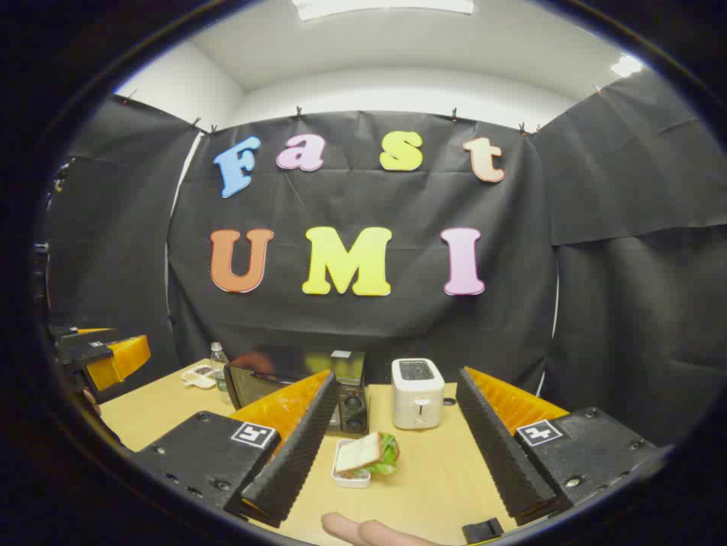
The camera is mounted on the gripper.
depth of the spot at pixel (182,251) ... 39.4 in
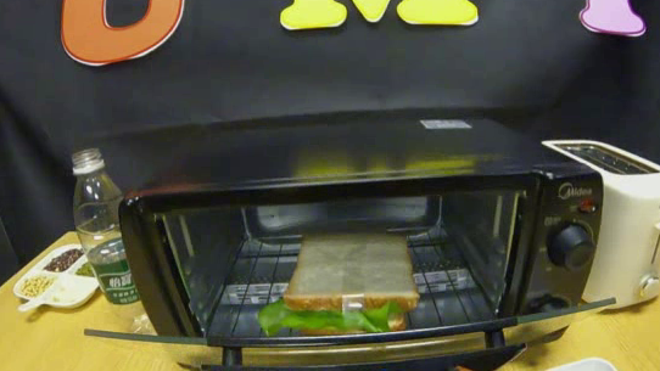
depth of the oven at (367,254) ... 13.3 in
